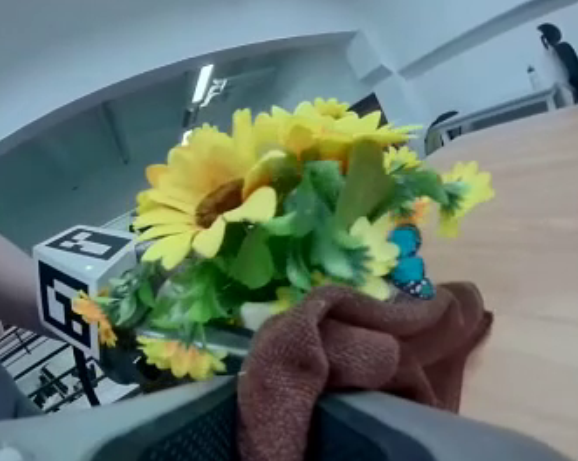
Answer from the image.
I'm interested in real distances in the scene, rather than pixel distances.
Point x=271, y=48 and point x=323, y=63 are 1.56m apart.
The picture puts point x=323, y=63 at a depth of 3.64m.
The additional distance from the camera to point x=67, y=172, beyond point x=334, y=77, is 0.81m.
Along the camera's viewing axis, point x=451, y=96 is 2.63m out.
